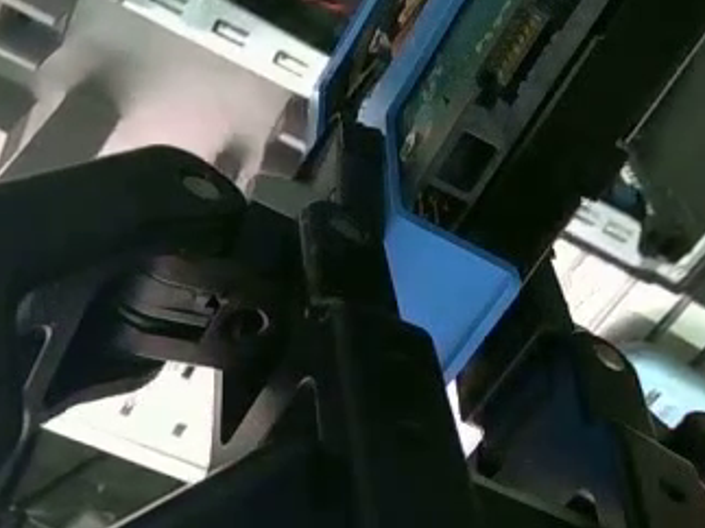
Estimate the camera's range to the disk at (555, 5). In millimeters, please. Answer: 121 mm.
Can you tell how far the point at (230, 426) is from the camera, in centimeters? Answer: 10.8 cm.
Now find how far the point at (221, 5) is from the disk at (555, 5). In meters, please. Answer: 0.181 m.
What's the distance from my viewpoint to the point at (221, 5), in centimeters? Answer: 28.1 cm.
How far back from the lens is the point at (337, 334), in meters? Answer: 0.089 m.
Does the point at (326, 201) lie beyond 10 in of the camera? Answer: No.
